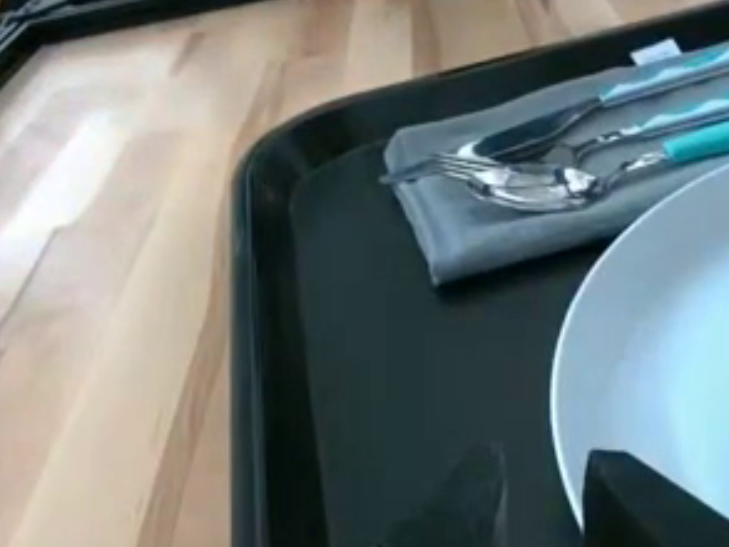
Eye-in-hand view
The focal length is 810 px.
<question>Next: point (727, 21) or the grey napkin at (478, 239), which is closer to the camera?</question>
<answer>The grey napkin at (478, 239)</answer>
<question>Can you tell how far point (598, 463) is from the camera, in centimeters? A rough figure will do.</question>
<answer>Approx. 9 centimeters</answer>
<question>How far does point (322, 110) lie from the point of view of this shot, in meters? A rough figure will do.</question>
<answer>Approx. 0.36 meters</answer>
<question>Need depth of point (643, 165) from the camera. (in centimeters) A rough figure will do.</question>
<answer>Approx. 28 centimeters</answer>
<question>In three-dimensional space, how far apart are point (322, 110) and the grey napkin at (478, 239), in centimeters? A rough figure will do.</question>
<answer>Approx. 12 centimeters</answer>
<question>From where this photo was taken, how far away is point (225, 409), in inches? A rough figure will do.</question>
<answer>Approx. 10 inches</answer>
